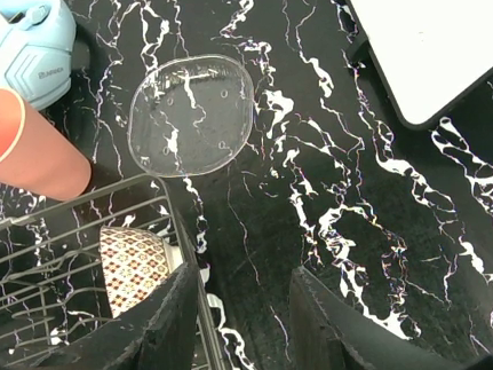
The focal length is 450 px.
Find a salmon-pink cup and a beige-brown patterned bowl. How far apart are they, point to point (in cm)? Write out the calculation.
Salmon-pink cup: at (0, 140), depth ≈ 45.4 cm
Beige-brown patterned bowl: at (137, 259), depth ≈ 36.5 cm
Gap in the image plane ≈ 19.8 cm
Depth gap = 45.4 − 36.5 = 8.9 cm
Total distance = √(gap in the image plane² + depth gap²) = √(19.8² + 8.9²) = 21.7 cm
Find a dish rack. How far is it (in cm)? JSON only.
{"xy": [15, 291], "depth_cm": 50.5}
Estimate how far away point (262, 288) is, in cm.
43.1
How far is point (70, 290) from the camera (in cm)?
48.6
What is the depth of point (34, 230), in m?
0.52
